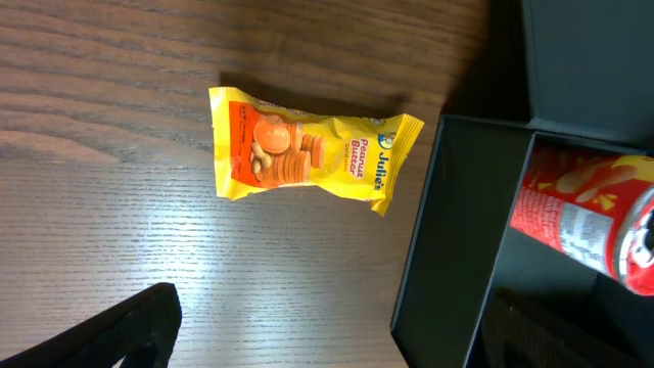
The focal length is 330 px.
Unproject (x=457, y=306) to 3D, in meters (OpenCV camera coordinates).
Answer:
(0.077, 0.073, 0.199)

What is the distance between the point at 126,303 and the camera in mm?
77

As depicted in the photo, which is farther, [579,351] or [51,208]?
[51,208]

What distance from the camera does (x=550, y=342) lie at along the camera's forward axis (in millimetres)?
67

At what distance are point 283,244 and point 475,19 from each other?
20.0 cm

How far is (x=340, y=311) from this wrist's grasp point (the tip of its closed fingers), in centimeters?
18.0

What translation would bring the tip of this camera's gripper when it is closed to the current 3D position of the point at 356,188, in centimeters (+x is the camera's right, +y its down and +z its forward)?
(1.7, -3.1, 10.5)

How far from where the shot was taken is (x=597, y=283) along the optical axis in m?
0.312

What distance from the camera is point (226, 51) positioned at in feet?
0.630

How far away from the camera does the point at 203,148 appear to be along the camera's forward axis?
8.06 inches

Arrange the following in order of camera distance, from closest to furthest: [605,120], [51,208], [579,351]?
[579,351] → [605,120] → [51,208]

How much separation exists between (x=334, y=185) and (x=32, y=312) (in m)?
0.210

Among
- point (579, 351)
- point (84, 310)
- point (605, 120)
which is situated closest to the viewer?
point (579, 351)

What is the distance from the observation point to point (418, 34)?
0.213 meters

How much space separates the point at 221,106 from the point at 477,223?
16.0cm

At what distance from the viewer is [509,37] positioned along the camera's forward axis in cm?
22.8

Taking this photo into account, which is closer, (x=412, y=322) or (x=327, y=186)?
(x=327, y=186)

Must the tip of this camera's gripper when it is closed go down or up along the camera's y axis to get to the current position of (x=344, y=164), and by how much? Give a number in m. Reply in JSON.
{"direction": "up", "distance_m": 0.045}

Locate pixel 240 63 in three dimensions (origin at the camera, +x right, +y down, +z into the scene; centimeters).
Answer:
(-5.2, -7.1, 19.6)

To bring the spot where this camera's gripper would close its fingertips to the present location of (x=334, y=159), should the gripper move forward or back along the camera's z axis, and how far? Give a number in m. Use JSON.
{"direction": "forward", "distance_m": 0.096}

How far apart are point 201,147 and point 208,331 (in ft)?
0.446

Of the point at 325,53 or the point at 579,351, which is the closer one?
the point at 579,351

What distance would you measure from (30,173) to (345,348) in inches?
9.77

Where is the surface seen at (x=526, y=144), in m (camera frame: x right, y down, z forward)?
(0.097, -0.020, 0.162)

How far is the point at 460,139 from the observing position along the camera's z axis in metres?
0.213

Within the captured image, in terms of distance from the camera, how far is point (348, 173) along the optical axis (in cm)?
19.5

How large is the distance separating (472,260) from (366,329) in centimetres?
12.3
